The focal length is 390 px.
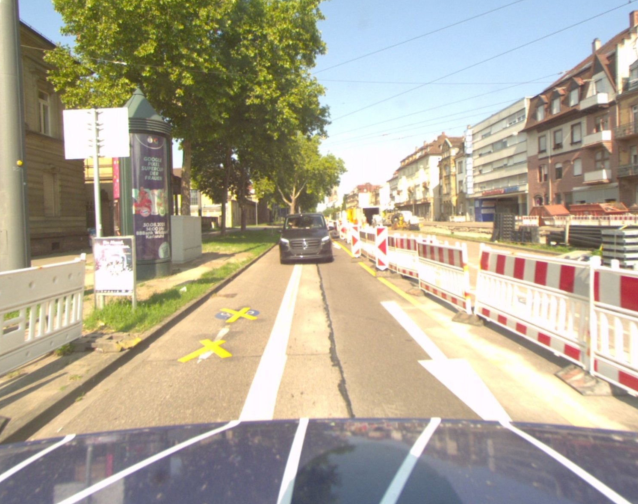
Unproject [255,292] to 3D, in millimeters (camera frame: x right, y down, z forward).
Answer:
(-1699, 943, 9352)

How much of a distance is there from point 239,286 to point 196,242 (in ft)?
17.8

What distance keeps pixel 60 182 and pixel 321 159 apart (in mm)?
55866

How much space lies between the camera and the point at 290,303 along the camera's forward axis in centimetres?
802

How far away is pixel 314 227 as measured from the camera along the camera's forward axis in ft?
53.0

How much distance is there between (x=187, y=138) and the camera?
18.4 m

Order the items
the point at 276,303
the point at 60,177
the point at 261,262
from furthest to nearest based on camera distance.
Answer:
the point at 60,177 > the point at 261,262 > the point at 276,303

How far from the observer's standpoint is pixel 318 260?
52.9ft

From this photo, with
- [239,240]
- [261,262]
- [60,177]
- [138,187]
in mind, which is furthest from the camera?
[239,240]

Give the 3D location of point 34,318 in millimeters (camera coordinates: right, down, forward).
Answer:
(-2888, 648, 3757)

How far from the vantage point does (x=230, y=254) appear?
18.0 meters

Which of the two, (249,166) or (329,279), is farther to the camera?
(249,166)

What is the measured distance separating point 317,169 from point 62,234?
54.9 metres

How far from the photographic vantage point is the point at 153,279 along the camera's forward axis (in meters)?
10.3

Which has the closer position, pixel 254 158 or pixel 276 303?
pixel 276 303

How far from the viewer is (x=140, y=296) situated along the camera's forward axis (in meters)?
8.33

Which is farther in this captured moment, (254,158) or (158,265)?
(254,158)

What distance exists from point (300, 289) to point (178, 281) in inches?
150

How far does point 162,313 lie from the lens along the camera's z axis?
6635mm

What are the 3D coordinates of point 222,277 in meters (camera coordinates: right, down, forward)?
(-2.91, 0.71, 10.79)

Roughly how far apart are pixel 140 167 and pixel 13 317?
7395 millimetres

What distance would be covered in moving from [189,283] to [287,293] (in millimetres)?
3093

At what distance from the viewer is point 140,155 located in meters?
9.95
